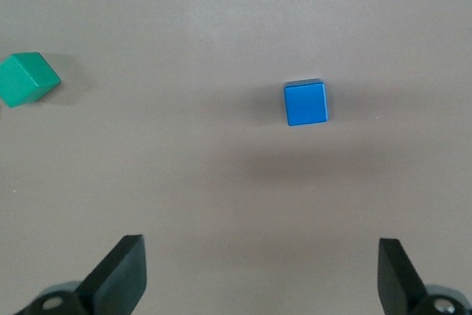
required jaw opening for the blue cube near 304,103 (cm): 5.1
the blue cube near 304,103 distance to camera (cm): 48.6
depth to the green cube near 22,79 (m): 0.475
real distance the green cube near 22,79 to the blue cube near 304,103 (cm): 34.3
